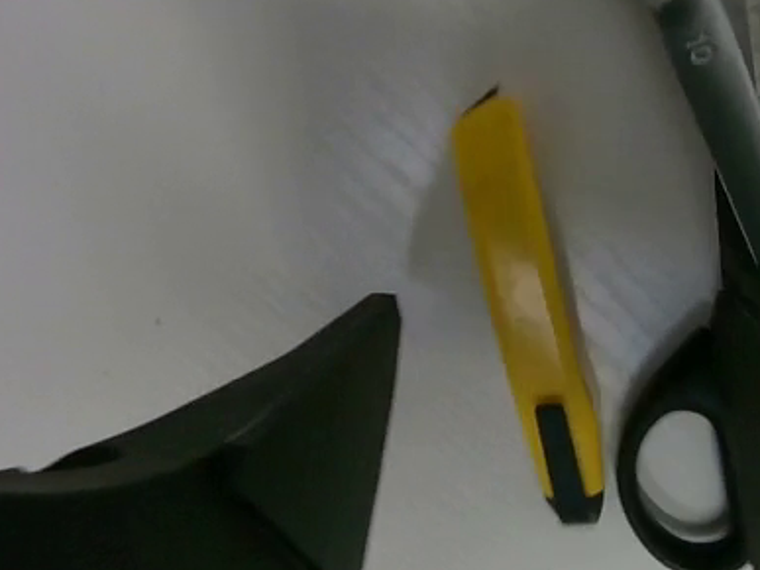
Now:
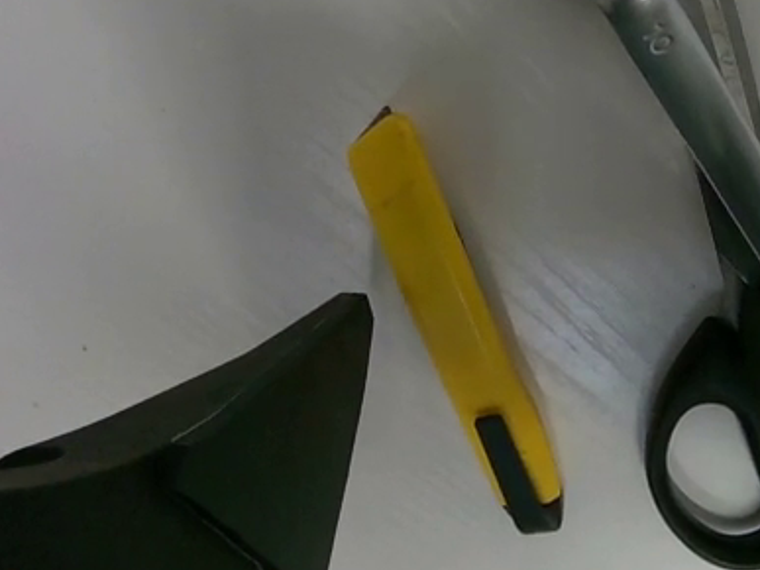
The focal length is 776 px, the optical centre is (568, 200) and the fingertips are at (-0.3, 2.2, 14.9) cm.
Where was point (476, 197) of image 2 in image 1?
[550, 181]
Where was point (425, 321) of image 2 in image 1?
[494, 307]
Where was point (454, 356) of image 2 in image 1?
[522, 342]
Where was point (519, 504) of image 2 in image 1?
[565, 495]
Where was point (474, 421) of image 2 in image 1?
[534, 409]
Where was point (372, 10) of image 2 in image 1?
[431, 0]
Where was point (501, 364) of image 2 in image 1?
[567, 354]
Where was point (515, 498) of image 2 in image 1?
[562, 489]
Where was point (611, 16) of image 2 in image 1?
[660, 19]
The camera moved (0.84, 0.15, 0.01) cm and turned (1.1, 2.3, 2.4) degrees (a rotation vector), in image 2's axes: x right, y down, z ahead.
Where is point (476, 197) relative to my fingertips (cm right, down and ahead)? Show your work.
Same point in image 1: (550, 181)
Lens distortion: small
Without the rotation = (550, 181) rotated by (-1.1, -2.3, -2.4) degrees = (518, 197)
Parallax in x = 518 − 476 = 42 px
Pixels from centre = 518 − 568 = -50 px
Depth = (focal length × move right − pixels from centre × move ahead) / parallax = (776 × 0.84 − (-50) × 0.01) / 42 = (651.84 − (-0.5)) / 42 = 652.34 / 42 = 15.5 cm
Right of the camera = (x − centre x) × depth / focal length = (476 − 568) × 15.5 / 776 = -1.8 cm
Down from the camera = (y − centre y) × depth / focal length = (197 − 200) × 15.5 / 776 = -0.1 cm
From the fingertips = (right, down, depth) − fingertips = (-1.8, -0.1, 15.5) − (-0.3, 2.2, 14.9) = (-1.5, -2.3, 0.6) cm
Between the fingers? no
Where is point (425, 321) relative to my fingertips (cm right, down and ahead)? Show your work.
Same point in image 1: (494, 307)
Lens distortion: small
Without the rotation = (494, 307) rotated by (-1.1, -2.3, -2.4) degrees = (467, 326)
Parallax in x = 467 − 425 = 42 px
Pixels from centre = 467 − 568 = -101 px
Depth = (focal length × move right − pixels from centre × move ahead) / parallax = (776 × 0.84 − (-101) × 0.01) / 42 = (651.84 − (-1.01)) / 42 = 652.85 / 42 = 15.5 cm
Right of the camera = (x − centre x) × depth / focal length = (425 − 568) × 15.5 / 776 = -2.9 cm
Down from the camera = (y − centre y) × depth / focal length = (321 − 200) × 15.5 / 776 = 2.4 cm
From the fingertips = (right, down, depth) − fingertips = (-2.9, 2.4, 15.5) − (-0.3, 2.2, 14.9) = (-2.6, 0.2, 0.6) cm
Between the fingers? maybe
